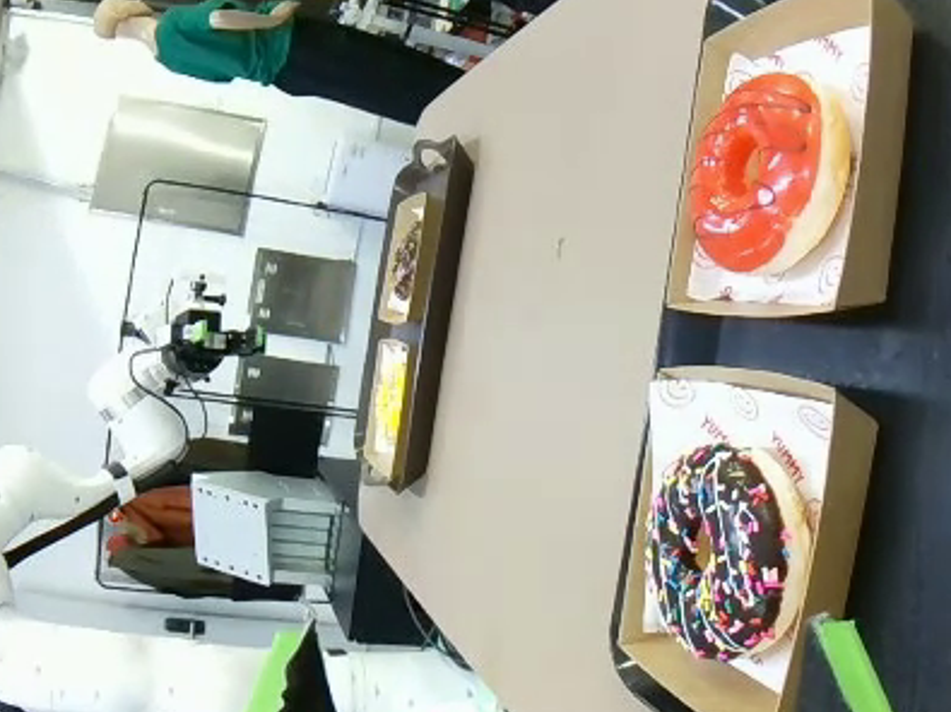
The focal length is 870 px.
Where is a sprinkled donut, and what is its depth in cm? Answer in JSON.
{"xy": [725, 503], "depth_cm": 35.6}
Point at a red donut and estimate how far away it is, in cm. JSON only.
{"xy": [774, 152], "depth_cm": 36.9}
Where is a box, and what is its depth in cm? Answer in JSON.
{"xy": [843, 273], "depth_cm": 32.4}
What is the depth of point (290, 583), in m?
2.084
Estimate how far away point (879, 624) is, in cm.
31.3
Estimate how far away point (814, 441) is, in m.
0.323
